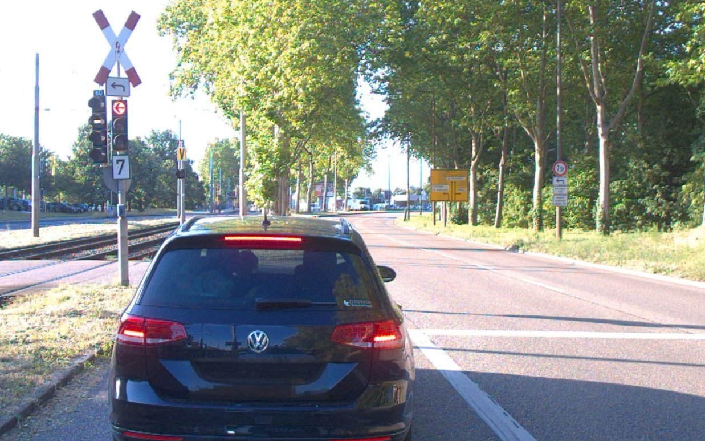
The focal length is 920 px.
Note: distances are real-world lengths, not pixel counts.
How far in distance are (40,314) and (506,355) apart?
5.93 m

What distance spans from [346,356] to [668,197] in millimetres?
53235

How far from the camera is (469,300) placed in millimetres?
15811

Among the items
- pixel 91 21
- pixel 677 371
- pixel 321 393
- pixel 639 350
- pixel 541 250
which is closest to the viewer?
pixel 321 393

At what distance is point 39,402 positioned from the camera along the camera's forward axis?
21.8 ft

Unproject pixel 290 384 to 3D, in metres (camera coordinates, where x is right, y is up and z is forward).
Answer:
(-0.32, -0.80, 4.73)

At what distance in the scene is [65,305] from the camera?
500 inches

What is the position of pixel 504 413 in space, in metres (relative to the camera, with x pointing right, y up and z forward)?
(1.17, -1.43, 7.22)

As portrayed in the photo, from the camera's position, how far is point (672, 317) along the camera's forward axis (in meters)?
13.9

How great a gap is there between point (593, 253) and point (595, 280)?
8570 mm

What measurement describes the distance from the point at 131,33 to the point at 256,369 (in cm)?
1163

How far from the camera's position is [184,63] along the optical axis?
61192mm

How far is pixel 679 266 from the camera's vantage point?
76.6 feet

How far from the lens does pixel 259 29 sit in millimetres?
36315

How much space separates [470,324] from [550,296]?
4.96m

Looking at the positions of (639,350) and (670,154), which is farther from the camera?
(670,154)

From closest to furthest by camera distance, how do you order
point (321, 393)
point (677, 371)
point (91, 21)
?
point (321, 393) → point (677, 371) → point (91, 21)

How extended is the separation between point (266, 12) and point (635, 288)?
2140 cm

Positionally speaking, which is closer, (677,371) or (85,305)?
(677,371)

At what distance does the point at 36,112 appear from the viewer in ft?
137

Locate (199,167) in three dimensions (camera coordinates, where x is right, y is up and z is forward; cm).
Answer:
(-461, 153, 2756)

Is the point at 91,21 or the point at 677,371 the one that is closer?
the point at 677,371

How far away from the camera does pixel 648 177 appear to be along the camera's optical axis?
51803mm
